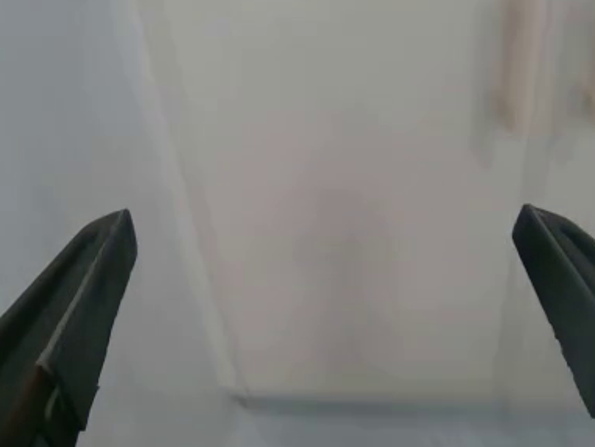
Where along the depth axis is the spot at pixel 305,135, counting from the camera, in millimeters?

Approximately 579 mm.

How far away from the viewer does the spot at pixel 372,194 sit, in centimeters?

60.6 cm, roughly.

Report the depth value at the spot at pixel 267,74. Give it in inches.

Close to 21.7 in.

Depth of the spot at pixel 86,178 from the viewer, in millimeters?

Looks like 520 mm.

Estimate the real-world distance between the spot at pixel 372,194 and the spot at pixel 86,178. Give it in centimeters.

Close to 31.7 cm.

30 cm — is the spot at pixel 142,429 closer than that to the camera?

no

